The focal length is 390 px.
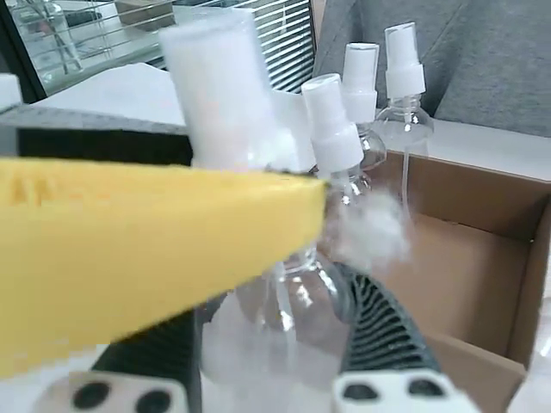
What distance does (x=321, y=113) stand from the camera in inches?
6.68

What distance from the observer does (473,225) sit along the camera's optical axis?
294 millimetres

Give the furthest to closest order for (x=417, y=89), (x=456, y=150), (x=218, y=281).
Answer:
(x=456, y=150) > (x=417, y=89) > (x=218, y=281)

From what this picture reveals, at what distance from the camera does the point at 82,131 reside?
0.07 metres

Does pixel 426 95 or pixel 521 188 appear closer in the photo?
pixel 521 188

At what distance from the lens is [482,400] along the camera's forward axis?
0.598 feet

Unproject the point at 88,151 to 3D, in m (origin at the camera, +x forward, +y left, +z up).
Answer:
(0.077, 0.039, 0.011)

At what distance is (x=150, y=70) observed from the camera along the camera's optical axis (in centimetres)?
69.2

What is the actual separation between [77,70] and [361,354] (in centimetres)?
79.1

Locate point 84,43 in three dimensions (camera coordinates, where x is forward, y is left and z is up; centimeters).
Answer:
(73.1, 37.5, 30.7)

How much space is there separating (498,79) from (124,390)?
42.7 cm

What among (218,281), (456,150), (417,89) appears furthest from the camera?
(456,150)

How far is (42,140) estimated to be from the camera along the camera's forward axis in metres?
0.07

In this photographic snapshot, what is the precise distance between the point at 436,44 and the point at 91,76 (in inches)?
23.76

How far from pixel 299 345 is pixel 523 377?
0.394 feet

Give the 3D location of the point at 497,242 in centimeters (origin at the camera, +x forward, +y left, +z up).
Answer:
(28.4, -15.5, -2.6)

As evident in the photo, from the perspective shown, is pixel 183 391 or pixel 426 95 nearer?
pixel 183 391

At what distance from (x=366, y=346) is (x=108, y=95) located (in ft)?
2.06

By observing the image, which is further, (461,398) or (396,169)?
(396,169)

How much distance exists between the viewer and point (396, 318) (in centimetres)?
9.7

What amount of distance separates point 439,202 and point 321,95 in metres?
0.17

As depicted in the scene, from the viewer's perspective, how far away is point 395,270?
27.1 centimetres

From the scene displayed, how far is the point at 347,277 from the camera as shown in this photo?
0.368ft
